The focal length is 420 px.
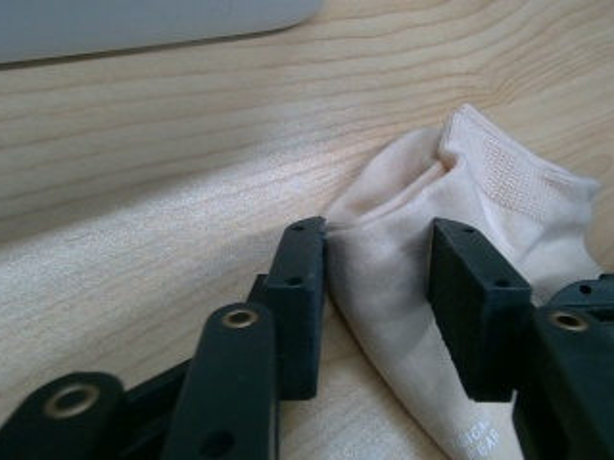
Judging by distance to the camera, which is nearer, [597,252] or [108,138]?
[108,138]

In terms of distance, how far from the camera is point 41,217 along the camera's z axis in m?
0.09

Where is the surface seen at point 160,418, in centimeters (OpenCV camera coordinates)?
(-2.2, 2.8, 6.4)

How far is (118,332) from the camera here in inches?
3.57

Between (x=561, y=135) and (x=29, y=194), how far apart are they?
21.3 cm

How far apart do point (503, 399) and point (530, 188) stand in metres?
0.07

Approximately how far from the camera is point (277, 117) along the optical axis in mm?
130

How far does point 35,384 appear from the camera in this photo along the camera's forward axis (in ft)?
0.27

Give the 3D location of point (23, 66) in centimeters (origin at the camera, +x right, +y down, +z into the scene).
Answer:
(-6.8, -4.0, 10.5)

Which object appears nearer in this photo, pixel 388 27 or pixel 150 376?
pixel 150 376

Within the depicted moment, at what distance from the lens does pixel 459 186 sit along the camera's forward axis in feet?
0.33

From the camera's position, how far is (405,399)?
0.10 meters

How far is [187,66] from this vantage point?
4.89 inches

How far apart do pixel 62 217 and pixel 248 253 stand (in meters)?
0.04

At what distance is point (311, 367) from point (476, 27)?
197mm

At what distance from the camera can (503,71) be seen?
19.5 cm

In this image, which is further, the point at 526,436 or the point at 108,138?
the point at 108,138

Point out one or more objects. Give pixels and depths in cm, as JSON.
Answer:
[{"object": "sock", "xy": [495, 192], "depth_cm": 11.5}]
